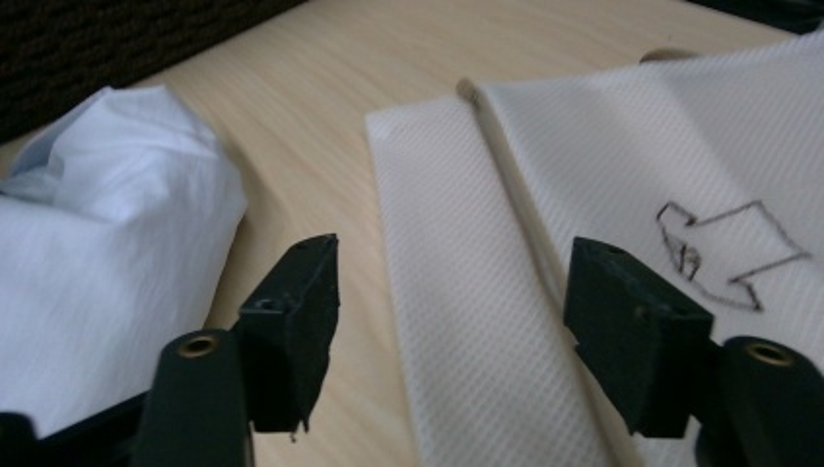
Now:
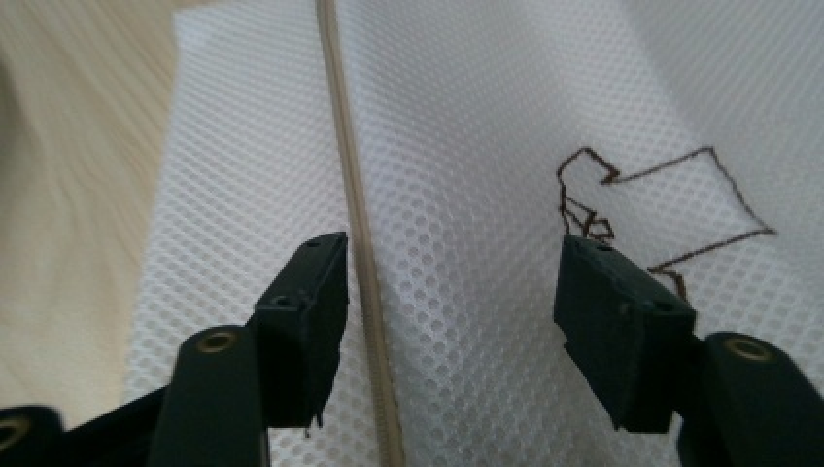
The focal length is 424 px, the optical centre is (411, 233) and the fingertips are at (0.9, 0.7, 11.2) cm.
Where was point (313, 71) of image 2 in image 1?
[477, 151]
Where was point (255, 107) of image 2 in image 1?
[437, 177]
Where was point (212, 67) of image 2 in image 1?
[399, 149]
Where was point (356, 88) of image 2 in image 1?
[514, 164]
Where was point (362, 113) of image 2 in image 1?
[521, 182]
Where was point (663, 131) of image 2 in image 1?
[723, 190]
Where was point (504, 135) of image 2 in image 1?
[615, 194]
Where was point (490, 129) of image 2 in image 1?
[606, 190]
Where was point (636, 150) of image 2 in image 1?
[706, 203]
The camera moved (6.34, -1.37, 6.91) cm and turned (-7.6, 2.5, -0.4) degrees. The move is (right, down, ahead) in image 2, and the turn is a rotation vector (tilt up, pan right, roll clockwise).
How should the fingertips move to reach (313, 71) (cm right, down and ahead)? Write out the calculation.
Same point in image 1: (477, 151)
Lens distortion: small
Corrected for the turn = (477, 151) rotated by (7.6, -2.5, 0.4) degrees = (461, 92)
Disparity in x = 461 - 313 = 148 px
Pixels from centre = 461 - 411 = 50 px
Depth = (focal length * move right - pixels from centre * move ahead) / disparity = (424 * 6.34 - 50 * 6.91) / 148 = (2688.16 - 345.5) / 148 = 2342.66 / 148 = 15.8 cm
Right of the camera = (x - centre x) * depth / focal length = (313 - 411) * 15.8 / 424 = -3.7 cm
Down from the camera = (y - centre y) * depth / focal length = (71 - 233) * 15.8 / 424 = -6.0 cm
From the fingertips = (right, down, depth) - fingertips = (-3.7, -6.0, 15.8) - (0.9, 0.7, 11.2) = (-4.6, -6.7, 4.6) cm
Between the fingers? no
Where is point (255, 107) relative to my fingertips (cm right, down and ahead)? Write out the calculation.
Same point in image 1: (437, 177)
Lens distortion: small
Corrected for the turn = (437, 177) rotated by (7.6, -2.5, 0.4) degrees = (419, 119)
Disparity in x = 419 - 255 = 164 px
Pixels from centre = 419 - 411 = 8 px
Depth = (focal length * move right - pixels from centre * move ahead) / disparity = (424 * 6.34 - 8 * 6.91) / 164 = (2688.16 - 55.28) / 164 = 2632.88 / 164 = 16.1 cm
Right of the camera = (x - centre x) * depth / focal length = (255 - 411) * 16.1 / 424 = -5.9 cm
Down from the camera = (y - centre y) * depth / focal length = (107 - 233) * 16.1 / 424 = -4.8 cm
From the fingertips = (right, down, depth) - fingertips = (-5.9, -4.8, 16.1) - (0.9, 0.7, 11.2) = (-6.8, -5.5, 4.9) cm
Between the fingers? no
